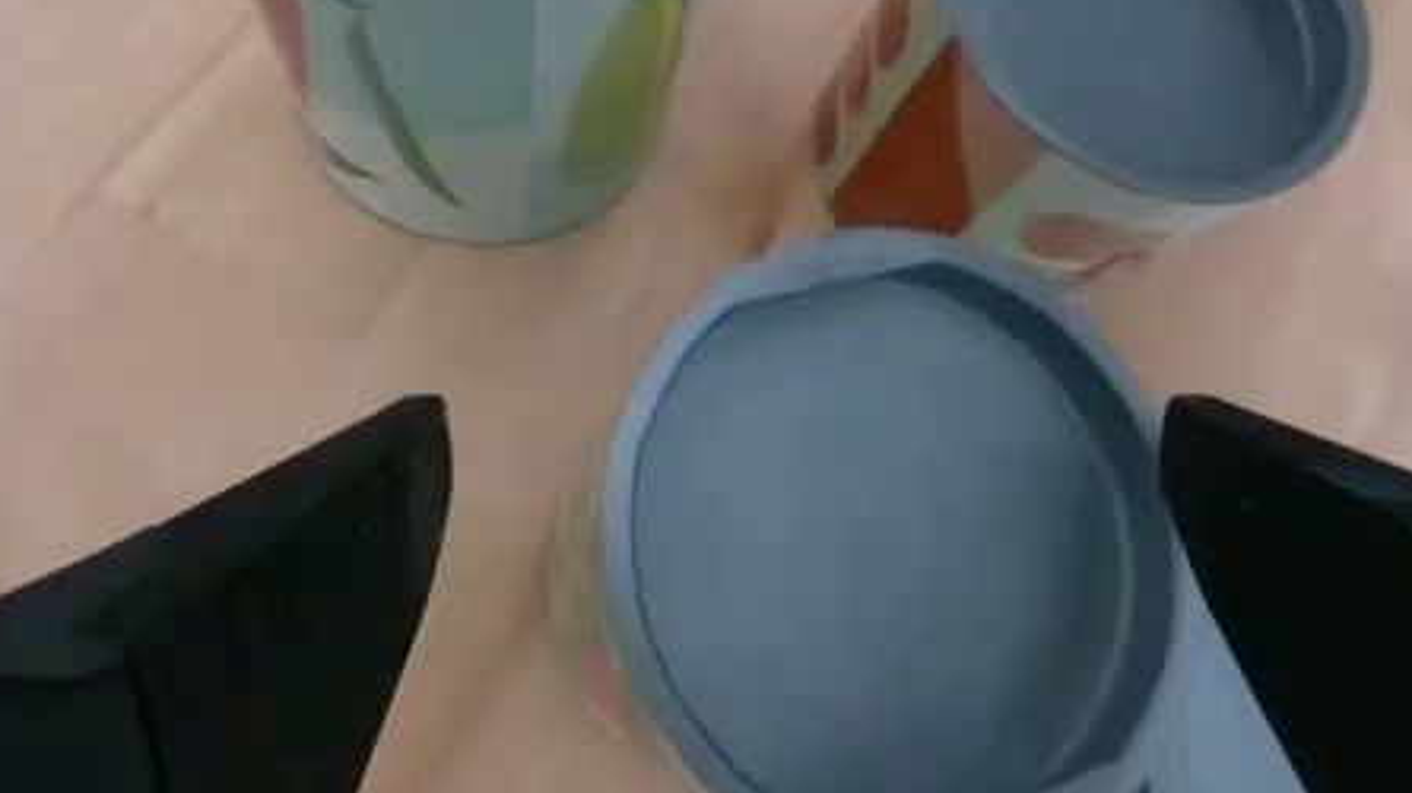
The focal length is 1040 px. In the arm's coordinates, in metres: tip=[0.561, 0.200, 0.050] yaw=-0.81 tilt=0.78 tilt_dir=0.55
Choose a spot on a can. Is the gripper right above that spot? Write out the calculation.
Can: at (1096, 87)
Going straight down, the gripper lands at: (826, 430)
Error right in the image ≈ 0.041 m
Error up in the image ≈ 0.048 m
Image right, in the arm's axes = (cos(yaw), sin(yaw)) = (cos(-0.81), sin(-0.81)) = (0.689, -0.724)
Image up, in the arm's axes = (-sin(yaw), cos(yaw)) = (0.724, 0.689)
Move = error right · image right + error up · image up = 0.041 · (0.689, -0.724) + 0.048 · (0.724, 0.689) = (0.063, 0.003) m
New position = tip + move = (0.561, 0.200) + (0.063, 0.003) = (0.624, 0.203) m
Length of the move = √(0.063² + 0.003²) = 0.063 m
Lined up (within 0.02 m)? 0.063 ≥ 0.02, so no
